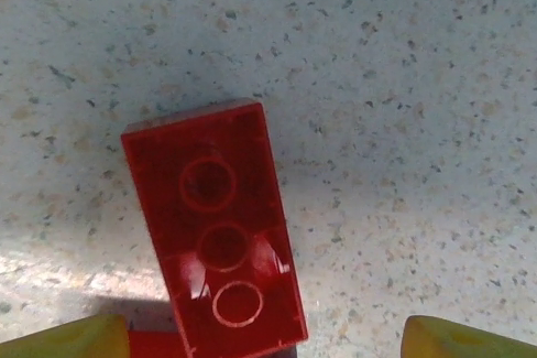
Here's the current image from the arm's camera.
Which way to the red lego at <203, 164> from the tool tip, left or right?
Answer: Easy: left.
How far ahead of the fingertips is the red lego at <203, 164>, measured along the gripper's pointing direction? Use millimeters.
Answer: Around 21 millimeters forward.
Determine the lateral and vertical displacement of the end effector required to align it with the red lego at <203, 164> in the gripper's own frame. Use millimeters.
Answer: It's 14 millimeters left and 32 millimeters up in the gripper's frame.
